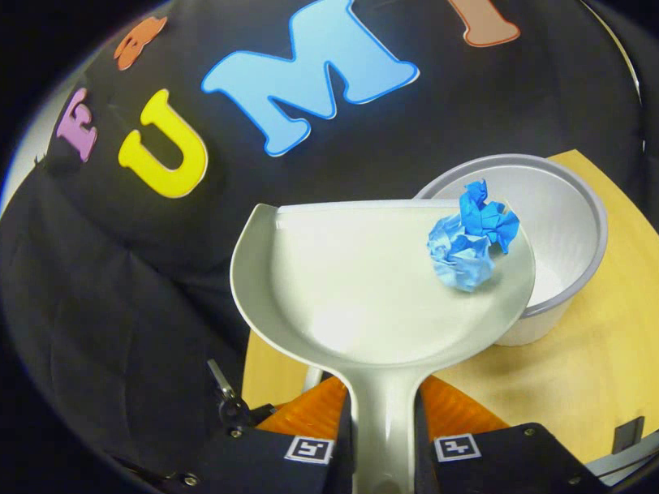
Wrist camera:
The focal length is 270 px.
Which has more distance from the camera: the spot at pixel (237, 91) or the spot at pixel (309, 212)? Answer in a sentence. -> Between the spot at pixel (309, 212) and the spot at pixel (237, 91), the more distant from the lens is the spot at pixel (237, 91).
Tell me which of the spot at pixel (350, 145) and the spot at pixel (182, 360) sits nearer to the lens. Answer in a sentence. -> Depth-wise, of the spot at pixel (350, 145) and the spot at pixel (182, 360), the nearer is the spot at pixel (350, 145).
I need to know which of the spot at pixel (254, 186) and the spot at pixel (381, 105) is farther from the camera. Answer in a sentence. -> Looking at the spot at pixel (254, 186) and the spot at pixel (381, 105), the one further back is the spot at pixel (254, 186).
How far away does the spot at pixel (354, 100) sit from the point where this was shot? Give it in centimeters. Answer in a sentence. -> The distance from the camera to the spot at pixel (354, 100) comes out to 46.5 cm.
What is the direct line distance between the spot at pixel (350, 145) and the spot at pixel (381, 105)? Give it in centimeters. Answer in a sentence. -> The distance from the spot at pixel (350, 145) to the spot at pixel (381, 105) is 12.7 cm.
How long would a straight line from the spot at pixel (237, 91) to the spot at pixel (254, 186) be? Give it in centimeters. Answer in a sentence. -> A straight line from the spot at pixel (237, 91) to the spot at pixel (254, 186) would be 27.1 cm long.
